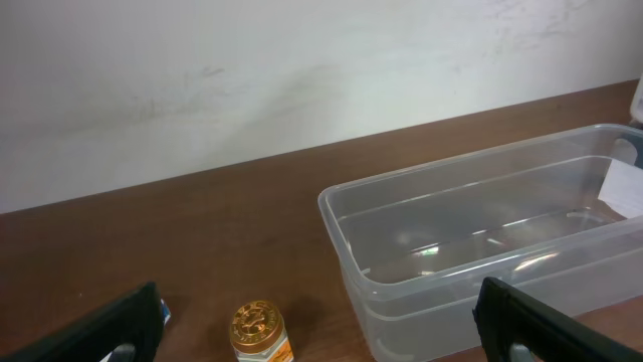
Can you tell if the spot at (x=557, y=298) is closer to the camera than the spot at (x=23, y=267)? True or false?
True
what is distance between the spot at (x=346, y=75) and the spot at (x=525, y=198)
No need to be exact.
Roughly 37 cm
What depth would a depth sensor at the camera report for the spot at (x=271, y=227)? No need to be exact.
Roughly 43 cm
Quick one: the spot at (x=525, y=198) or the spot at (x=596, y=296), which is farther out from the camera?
The spot at (x=525, y=198)
